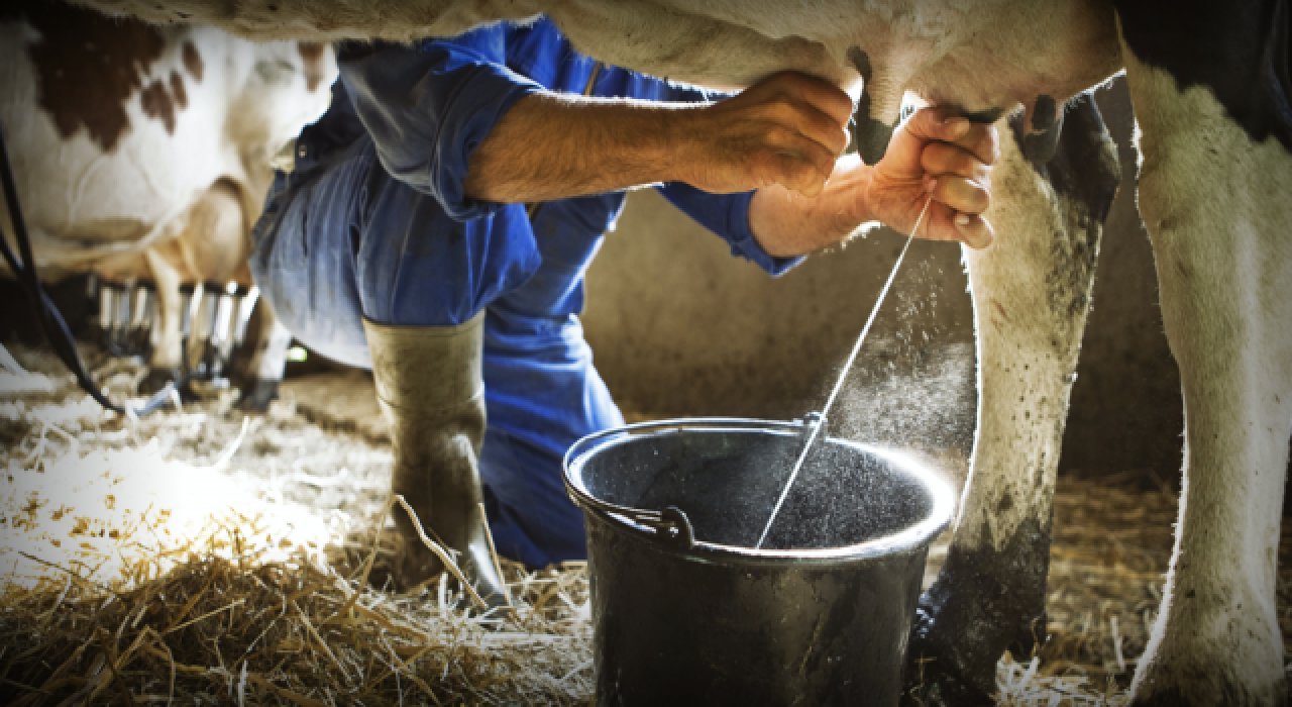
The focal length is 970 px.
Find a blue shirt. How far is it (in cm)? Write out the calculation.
Position in the image: (468, 107)
Opposite edges: (340, 61), (774, 274)
Size in pixels = sqrt((774 - 340)^2 + (274 - 61)^2) = 483 px
Actual size ≈ 48.4 cm
Depth = focal length * actual size / size in pixels = 970 * 48.4 / 483 = 97.2 cm
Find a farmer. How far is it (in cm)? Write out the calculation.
Position in the image: (516, 236)
Opposite edges: (304, 340), (986, 128)
Size in pixels = sqrt((986 - 304)^2 + (340 - 128)^2) = 714 px
Actual size ≈ 82.5 cm
Depth = focal length * actual size / size in pixels = 970 * 82.5 / 714 = 112.1 cm
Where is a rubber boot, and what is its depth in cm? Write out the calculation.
Position in the image: (436, 447)
Opposite edges: (420, 328), (490, 605)
Size in pixels = sqrt((490 - 420)^2 + (605 - 328)^2) = 286 px
Actual size ≈ 33.3 cm
Depth = focal length * actual size / size in pixels = 970 * 33.3 / 286 = 112.9 cm
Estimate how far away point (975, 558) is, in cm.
95.4
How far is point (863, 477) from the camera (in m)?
0.940
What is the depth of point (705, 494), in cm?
103.9
